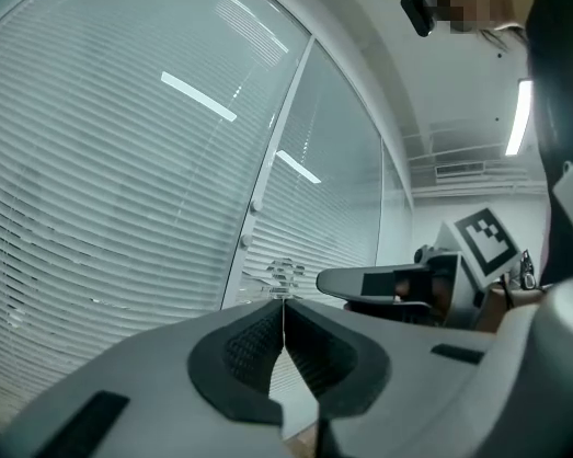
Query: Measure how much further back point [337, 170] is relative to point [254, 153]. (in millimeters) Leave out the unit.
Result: 332
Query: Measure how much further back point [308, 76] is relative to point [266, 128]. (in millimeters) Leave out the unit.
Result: 152
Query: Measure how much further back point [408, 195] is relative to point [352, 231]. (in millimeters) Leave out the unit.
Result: 1506
